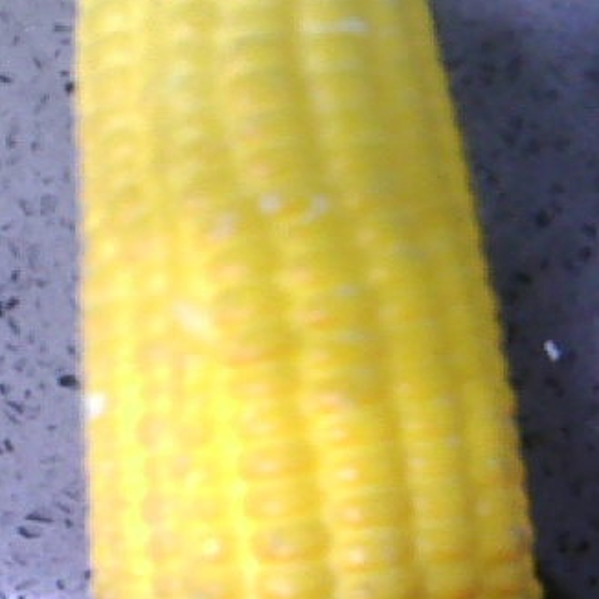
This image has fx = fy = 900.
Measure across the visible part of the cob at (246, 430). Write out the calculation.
Real size ≈ 4.3 cm
Endpoints: (87, 436), (515, 420)
Apparent size = √((515 − 87)² + (436 − 420)²) = 428 px
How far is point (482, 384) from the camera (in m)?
0.09
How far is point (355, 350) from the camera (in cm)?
8.1
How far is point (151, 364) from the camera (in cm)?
8.4
